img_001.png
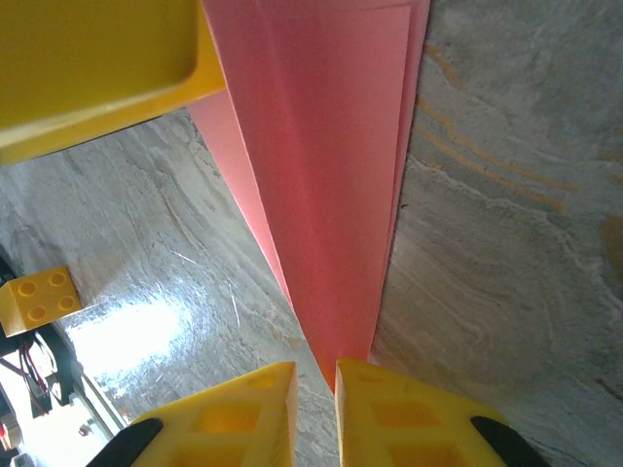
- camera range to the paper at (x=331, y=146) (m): 0.087
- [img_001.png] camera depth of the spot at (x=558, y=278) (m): 0.067
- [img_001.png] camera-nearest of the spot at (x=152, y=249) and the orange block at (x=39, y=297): spot at (x=152, y=249)
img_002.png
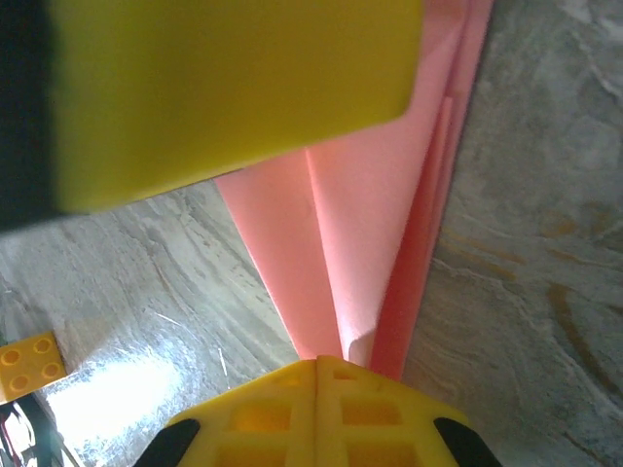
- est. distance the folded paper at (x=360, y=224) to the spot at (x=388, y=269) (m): 0.012
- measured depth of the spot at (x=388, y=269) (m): 0.083
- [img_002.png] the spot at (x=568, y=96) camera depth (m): 0.063
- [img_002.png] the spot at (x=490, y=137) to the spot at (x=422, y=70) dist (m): 0.018
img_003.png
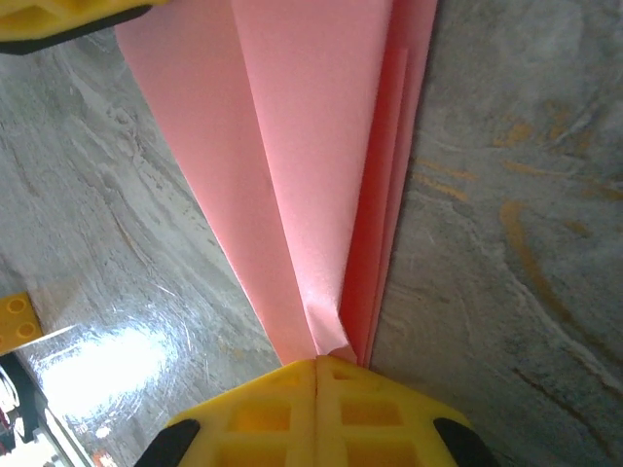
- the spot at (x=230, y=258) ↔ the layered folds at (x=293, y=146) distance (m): 0.040
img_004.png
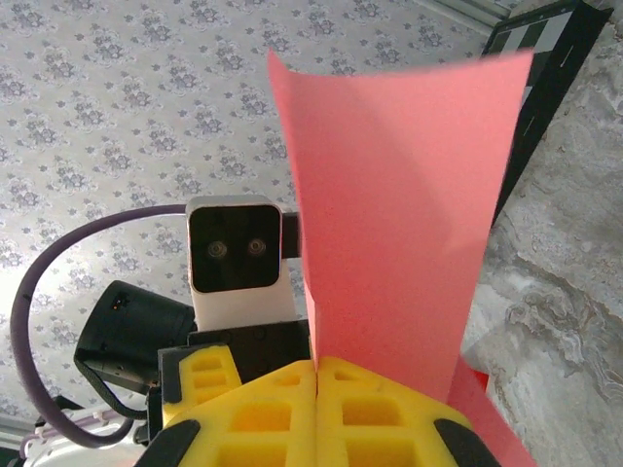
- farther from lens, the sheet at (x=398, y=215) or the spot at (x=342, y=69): spot at (x=342, y=69)
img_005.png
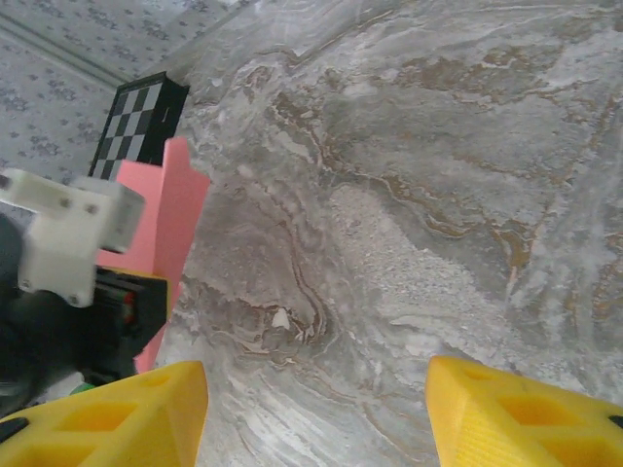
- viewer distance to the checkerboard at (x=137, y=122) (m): 0.570
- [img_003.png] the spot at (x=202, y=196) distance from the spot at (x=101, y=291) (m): 0.095
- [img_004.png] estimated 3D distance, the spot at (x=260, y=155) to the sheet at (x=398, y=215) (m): 0.600
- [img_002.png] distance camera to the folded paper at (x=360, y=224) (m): 0.083
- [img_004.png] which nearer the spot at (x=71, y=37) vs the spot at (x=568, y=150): spot at (x=568, y=150)
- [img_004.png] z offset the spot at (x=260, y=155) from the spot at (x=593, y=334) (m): 0.369
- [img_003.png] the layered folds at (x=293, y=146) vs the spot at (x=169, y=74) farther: spot at (x=169, y=74)
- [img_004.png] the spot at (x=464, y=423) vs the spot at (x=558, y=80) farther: spot at (x=558, y=80)
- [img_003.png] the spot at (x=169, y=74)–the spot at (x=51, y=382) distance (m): 0.252
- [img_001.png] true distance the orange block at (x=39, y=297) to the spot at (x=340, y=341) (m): 0.217
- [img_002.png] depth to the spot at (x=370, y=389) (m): 0.074
